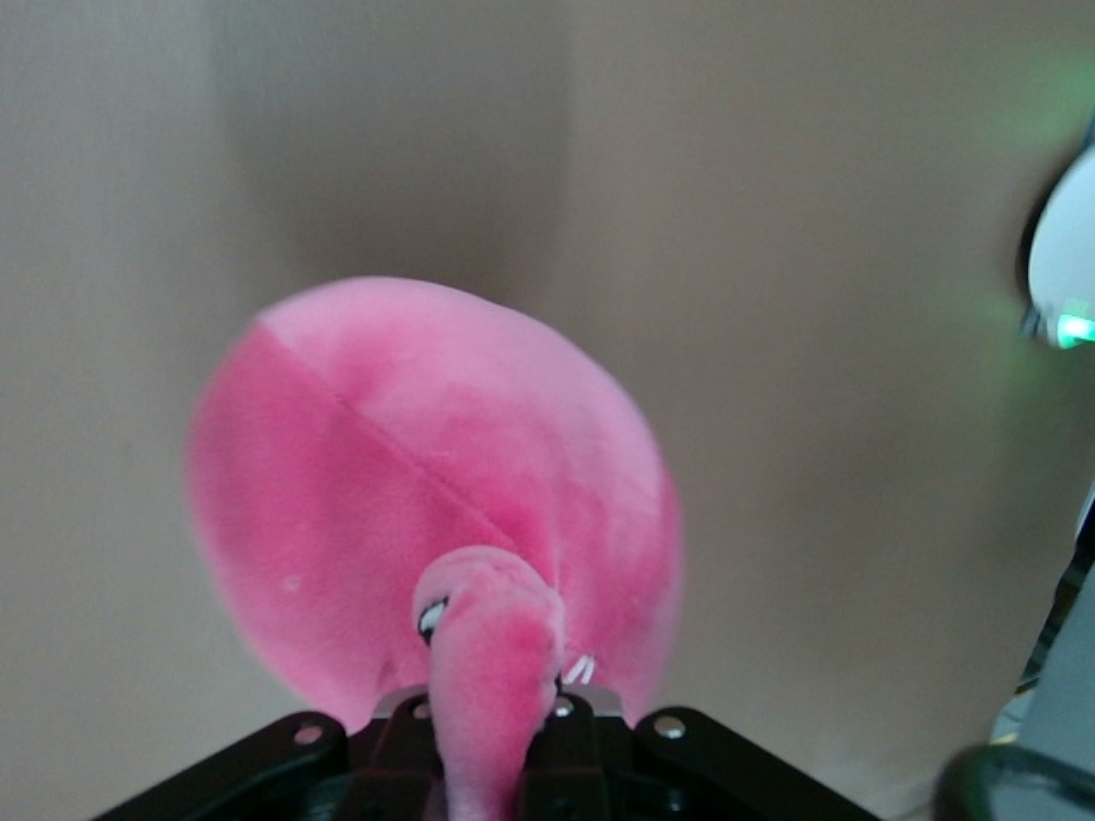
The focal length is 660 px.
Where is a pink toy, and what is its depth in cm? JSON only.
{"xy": [416, 462], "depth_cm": 19.9}
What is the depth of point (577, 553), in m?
0.200
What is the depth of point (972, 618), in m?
0.737
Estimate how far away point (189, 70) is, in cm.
28.9
